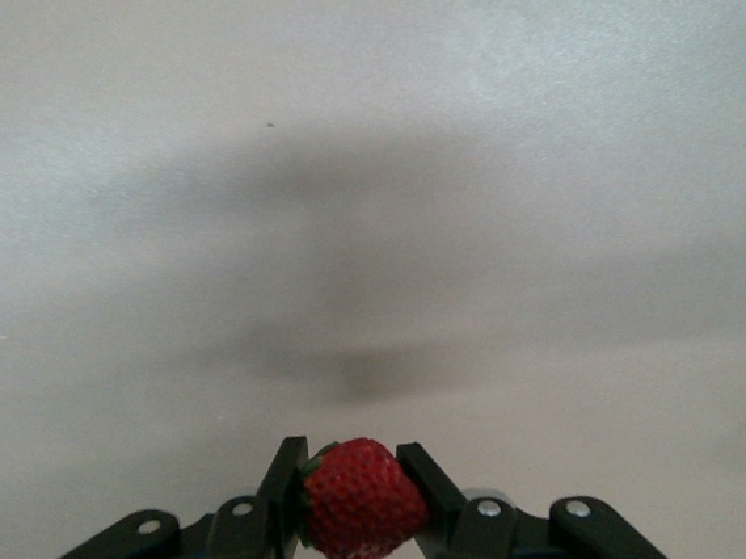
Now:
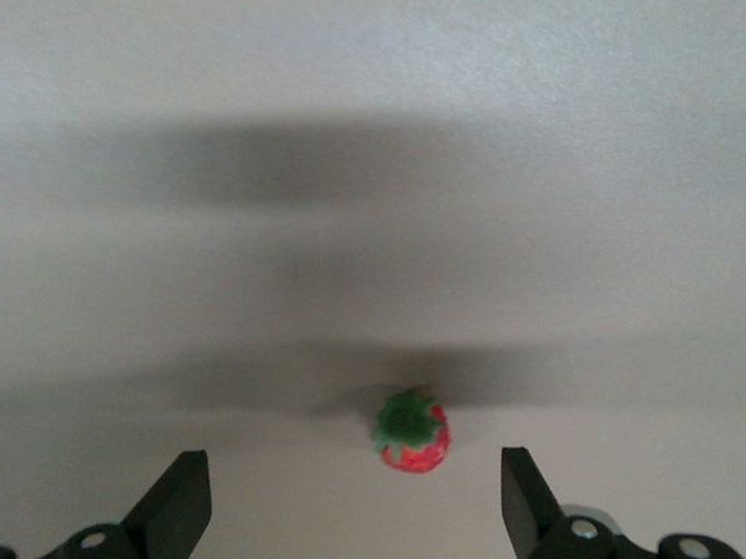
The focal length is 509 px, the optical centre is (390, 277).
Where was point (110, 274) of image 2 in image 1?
[527, 357]
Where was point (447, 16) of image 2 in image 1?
out of view
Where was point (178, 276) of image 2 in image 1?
[588, 349]
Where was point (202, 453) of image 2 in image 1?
on the gripper
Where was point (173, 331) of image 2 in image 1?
[581, 396]
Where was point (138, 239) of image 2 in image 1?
[554, 324]
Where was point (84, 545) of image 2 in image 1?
on the gripper
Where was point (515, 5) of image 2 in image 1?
out of view
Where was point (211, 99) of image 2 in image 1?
[625, 199]
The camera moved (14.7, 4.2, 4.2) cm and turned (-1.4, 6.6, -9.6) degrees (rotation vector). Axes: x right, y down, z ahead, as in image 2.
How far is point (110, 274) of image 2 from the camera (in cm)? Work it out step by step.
In image 1: (527, 357)
Lens distortion: small
With the camera's turn undone = (527, 357) rotated by (1.4, -6.6, 9.6) degrees = (452, 359)
Parallax in x = 452 - 110 = 342 px
Pixels from centre = 452 - 390 = 62 px
Depth = (focal length · move right - pixels from centre · move ahead) / parallax = (509 · 14.7 - 62 · 4.2) / 342 = (7482.3 - 260.4) / 342 = 7221.9 / 342 = 21.1 cm
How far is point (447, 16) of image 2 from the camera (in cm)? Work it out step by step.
In image 1: out of view, so can't triangulate
Depth ≈ 17.6 cm
